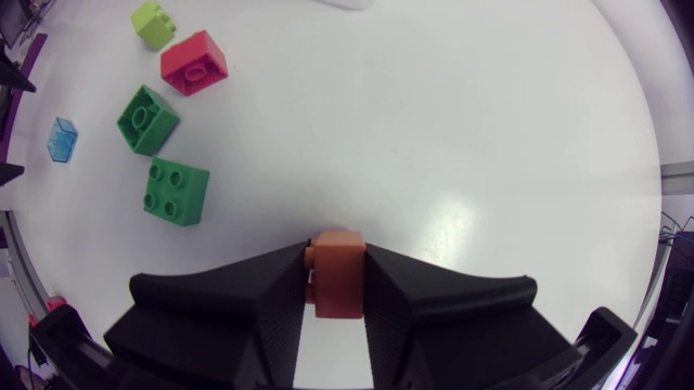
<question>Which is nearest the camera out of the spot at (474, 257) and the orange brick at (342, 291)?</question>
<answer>orange brick at (342, 291)</answer>
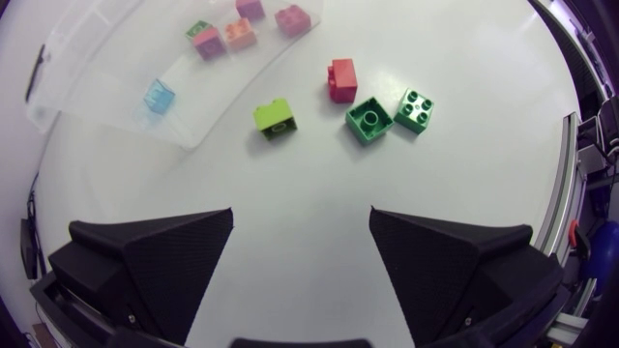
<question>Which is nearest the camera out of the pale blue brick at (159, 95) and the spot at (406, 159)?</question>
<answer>pale blue brick at (159, 95)</answer>
